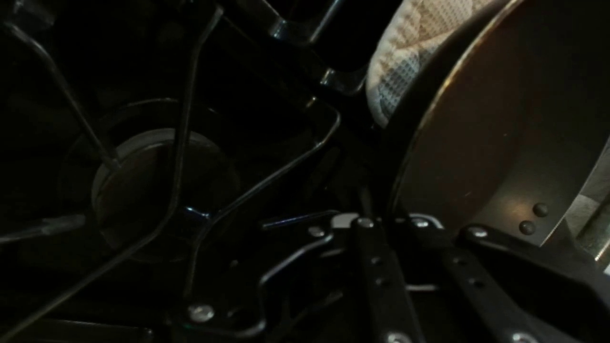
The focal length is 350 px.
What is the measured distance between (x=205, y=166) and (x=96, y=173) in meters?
0.061

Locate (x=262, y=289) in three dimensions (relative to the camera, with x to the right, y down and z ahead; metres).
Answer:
(-0.012, 0.032, 0.095)

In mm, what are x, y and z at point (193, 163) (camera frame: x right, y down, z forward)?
(-72, -6, 219)

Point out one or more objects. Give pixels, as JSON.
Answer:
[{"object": "burner", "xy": [161, 186]}]

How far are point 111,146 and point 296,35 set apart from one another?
115 mm

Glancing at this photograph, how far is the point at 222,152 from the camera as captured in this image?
0.753 ft

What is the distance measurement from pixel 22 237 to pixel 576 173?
0.288m

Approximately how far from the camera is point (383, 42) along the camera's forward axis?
8.35 inches

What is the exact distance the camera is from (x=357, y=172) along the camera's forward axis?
30.4 centimetres

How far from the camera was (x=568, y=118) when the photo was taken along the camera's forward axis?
192 millimetres

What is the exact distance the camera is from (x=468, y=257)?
98mm

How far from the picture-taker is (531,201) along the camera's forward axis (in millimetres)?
209

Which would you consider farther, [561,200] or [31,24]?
[561,200]

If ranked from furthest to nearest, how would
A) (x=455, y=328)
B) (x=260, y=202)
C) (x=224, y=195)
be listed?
1. (x=260, y=202)
2. (x=224, y=195)
3. (x=455, y=328)

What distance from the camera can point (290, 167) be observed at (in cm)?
22.5

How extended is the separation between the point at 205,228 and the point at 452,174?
0.147 m

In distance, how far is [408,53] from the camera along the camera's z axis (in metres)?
0.222

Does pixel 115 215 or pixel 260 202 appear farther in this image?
pixel 260 202
